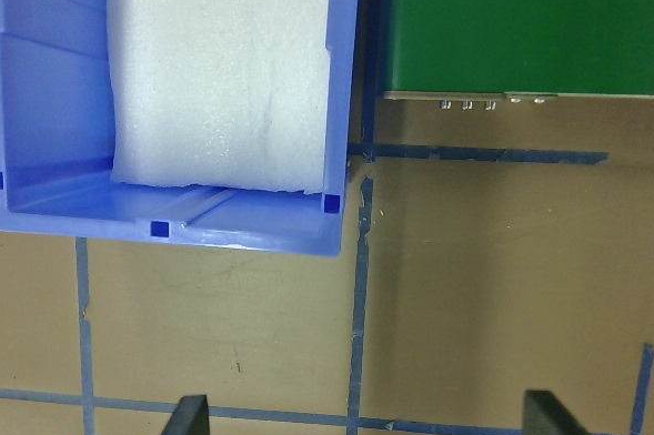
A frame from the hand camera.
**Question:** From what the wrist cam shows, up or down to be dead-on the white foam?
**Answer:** Up

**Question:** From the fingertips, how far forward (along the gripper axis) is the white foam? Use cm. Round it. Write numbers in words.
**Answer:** Twenty-four centimetres

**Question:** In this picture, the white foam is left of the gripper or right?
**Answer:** Left

